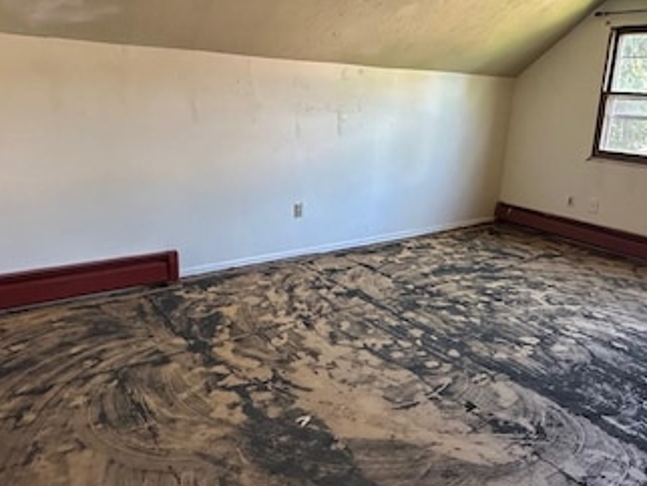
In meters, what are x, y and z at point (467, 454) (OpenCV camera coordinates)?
(0.56, 0.81, 2.05)

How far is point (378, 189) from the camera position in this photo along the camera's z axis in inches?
185

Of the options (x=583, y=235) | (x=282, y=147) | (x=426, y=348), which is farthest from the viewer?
(x=583, y=235)

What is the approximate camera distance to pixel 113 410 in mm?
2242

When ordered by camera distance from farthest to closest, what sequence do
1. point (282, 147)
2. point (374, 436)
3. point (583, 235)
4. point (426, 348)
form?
point (583, 235)
point (282, 147)
point (426, 348)
point (374, 436)

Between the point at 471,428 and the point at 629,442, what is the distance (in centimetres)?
64

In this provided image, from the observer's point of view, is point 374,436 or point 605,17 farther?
point 605,17

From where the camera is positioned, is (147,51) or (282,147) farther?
(282,147)

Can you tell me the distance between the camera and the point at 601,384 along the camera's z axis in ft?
8.38

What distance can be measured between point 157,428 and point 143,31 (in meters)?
2.28

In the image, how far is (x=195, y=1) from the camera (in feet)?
9.69

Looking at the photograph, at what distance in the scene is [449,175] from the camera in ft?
17.0

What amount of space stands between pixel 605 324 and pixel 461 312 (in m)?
0.88

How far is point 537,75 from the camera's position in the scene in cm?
508

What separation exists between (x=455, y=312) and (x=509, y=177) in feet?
9.02

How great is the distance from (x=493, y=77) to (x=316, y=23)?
8.03 feet

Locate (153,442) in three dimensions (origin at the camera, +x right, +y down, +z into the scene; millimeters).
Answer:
(-644, 754, 2056)

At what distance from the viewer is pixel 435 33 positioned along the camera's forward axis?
4023mm

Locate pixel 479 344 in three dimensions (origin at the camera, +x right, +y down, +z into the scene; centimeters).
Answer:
(87, 55, 290)

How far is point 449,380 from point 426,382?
113 mm

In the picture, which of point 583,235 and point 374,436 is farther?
point 583,235

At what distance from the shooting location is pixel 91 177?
3.27 m

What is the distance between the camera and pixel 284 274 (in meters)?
3.91
